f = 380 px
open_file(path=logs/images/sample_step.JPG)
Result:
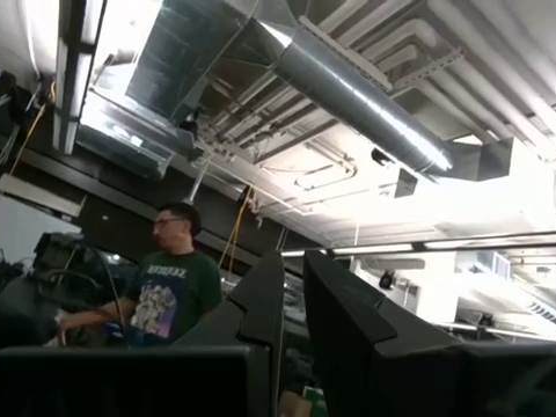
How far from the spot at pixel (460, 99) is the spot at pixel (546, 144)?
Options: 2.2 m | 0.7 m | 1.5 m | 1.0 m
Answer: 0.7 m
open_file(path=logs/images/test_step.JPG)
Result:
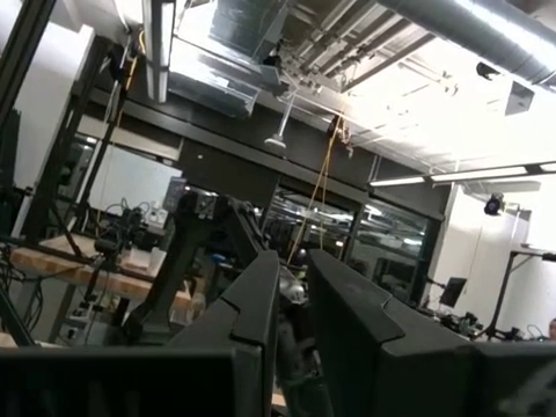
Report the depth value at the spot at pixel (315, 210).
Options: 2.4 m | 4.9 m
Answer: 4.9 m
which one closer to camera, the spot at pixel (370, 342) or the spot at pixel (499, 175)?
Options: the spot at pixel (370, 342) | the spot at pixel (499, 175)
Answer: the spot at pixel (370, 342)
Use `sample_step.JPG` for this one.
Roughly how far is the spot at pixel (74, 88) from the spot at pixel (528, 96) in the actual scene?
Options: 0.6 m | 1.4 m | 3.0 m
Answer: 3.0 m
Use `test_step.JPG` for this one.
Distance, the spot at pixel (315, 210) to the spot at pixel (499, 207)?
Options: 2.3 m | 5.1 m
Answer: 2.3 m
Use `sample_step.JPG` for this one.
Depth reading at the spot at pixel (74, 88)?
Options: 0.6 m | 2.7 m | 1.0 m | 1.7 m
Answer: 2.7 m
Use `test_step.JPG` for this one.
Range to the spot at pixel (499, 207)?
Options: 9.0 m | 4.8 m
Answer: 4.8 m
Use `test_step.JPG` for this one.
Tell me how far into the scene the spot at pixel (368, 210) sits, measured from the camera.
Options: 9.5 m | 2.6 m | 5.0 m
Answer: 5.0 m
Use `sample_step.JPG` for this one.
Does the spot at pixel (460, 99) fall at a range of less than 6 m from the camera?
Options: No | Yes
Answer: Yes
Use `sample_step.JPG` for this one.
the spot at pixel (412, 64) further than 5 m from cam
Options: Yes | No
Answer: No
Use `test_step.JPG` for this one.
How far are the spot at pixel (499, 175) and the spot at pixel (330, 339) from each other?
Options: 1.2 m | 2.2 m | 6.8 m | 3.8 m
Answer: 3.8 m
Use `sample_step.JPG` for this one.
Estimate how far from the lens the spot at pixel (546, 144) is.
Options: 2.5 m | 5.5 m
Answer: 2.5 m
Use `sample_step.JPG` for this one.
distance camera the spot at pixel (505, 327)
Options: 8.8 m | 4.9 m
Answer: 4.9 m
